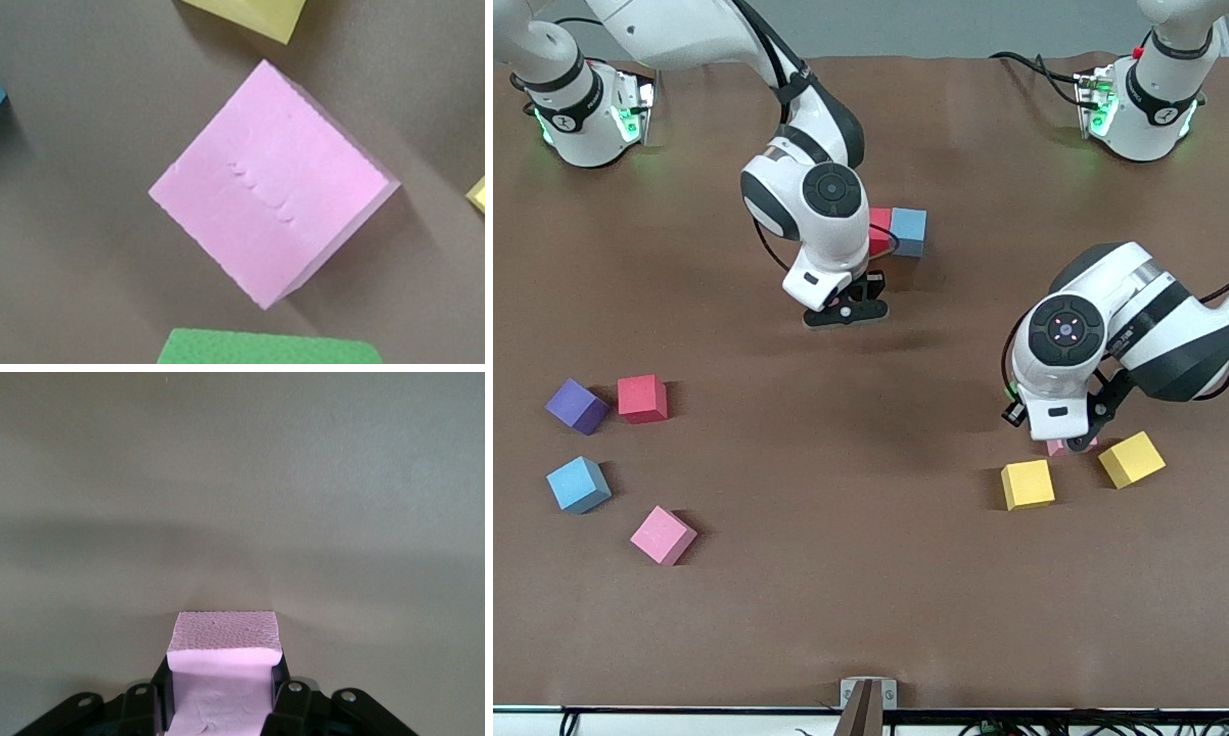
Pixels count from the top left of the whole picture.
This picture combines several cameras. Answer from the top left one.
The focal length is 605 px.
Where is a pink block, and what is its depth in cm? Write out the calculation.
Pixel: (274, 184)
Edges: (208, 254), (332, 121)
Apparent size = √((332 - 208)² + (254 - 121)²) = 182 px
Real size ≈ 6.3 cm
Depth = focal length · real size / apparent size = 605 · 6.3 / 182 = 20.9 cm
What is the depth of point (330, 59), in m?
0.255
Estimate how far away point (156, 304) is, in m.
0.287
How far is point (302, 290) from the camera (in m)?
0.271
